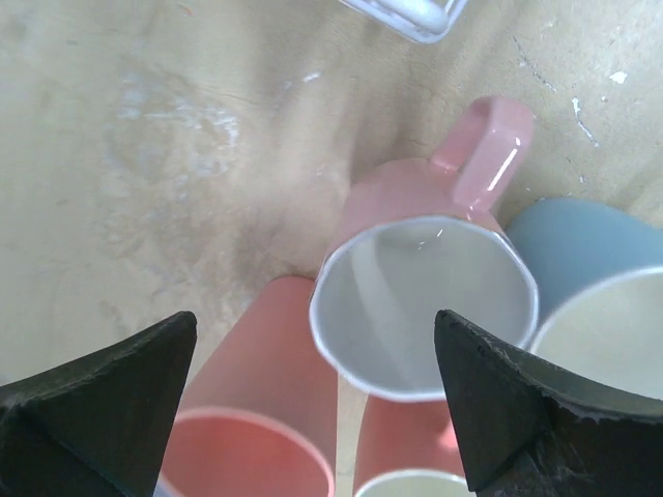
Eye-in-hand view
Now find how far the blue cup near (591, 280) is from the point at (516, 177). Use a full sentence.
A string stretched from the point at (516, 177) to the blue cup near (591, 280) would measure 10.0 cm.

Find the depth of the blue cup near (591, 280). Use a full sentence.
The distance from the camera to the blue cup near (591, 280) comes out to 14.7 cm.

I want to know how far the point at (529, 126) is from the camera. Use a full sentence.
From the viewpoint of this photo, the point at (529, 126) is 12.9 cm away.

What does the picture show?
A gripper with two black fingers is over a group of pink, reddish and blue cups and mugs on a worn, beige surface.

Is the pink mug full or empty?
The pink mug looks empty.

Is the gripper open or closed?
It is open.

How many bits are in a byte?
Eight bits

